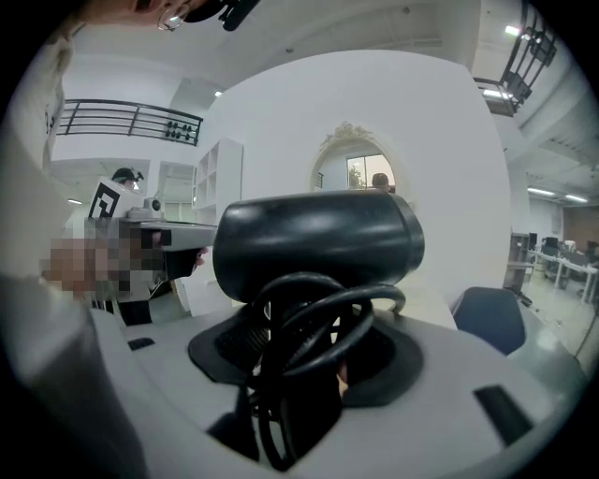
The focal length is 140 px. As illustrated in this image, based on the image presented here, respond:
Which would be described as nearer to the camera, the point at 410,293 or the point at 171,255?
the point at 171,255

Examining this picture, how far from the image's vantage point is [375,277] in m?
0.089

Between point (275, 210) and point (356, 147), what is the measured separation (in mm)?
747

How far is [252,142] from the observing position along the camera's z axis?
3.661 ft

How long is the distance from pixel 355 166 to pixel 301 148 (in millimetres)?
369

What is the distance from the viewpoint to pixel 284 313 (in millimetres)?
92

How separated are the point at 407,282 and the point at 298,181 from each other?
2.619 ft

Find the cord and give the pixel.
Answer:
(318, 318)

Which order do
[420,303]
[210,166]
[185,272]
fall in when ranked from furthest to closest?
[210,166] > [420,303] > [185,272]

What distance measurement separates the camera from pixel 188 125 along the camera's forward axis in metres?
2.220

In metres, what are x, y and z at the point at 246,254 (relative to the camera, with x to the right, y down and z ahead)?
(-0.034, 0.012, 0.084)

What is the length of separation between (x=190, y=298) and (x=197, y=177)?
145.2 cm

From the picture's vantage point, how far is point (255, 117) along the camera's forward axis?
1.084 meters

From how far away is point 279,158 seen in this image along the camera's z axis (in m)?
0.925

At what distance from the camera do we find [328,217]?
0.284ft

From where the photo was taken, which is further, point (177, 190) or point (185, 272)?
point (177, 190)

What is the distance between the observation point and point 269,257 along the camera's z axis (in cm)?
8.4

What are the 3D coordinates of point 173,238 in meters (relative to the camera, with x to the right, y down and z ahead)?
(-0.146, 0.002, 0.129)
